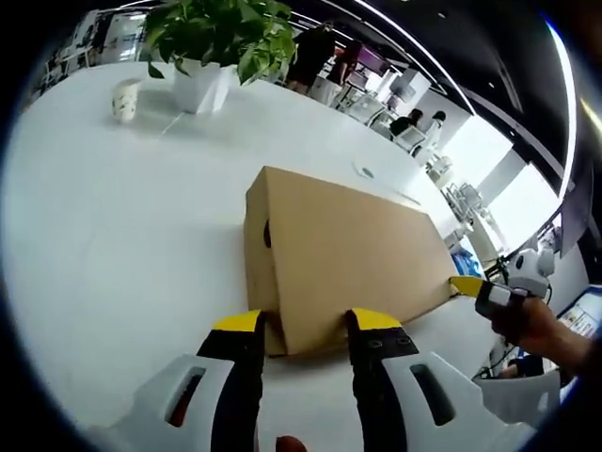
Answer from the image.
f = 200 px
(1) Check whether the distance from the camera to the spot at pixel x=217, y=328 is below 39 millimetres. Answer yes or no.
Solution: no
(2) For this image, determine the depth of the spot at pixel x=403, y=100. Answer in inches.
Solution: 122.9 inches
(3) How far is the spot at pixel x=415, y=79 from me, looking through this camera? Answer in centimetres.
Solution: 452.3 centimetres
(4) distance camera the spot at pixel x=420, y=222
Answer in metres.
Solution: 0.250 metres
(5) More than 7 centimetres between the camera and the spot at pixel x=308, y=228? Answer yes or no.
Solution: yes
